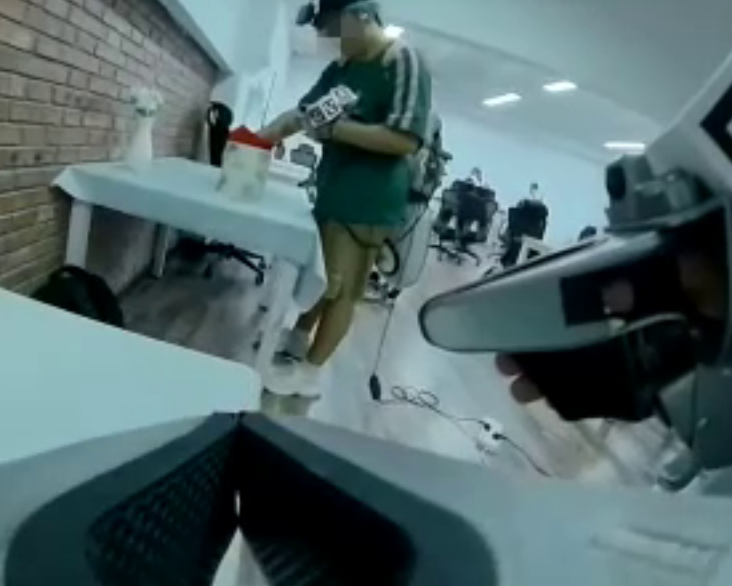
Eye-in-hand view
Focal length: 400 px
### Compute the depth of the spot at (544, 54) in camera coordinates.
roughly 2.90 meters

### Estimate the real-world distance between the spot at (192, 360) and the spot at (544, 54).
roughly 3.58 meters

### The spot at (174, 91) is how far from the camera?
roughly 1.71 meters

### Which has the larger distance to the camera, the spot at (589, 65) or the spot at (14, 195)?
the spot at (589, 65)

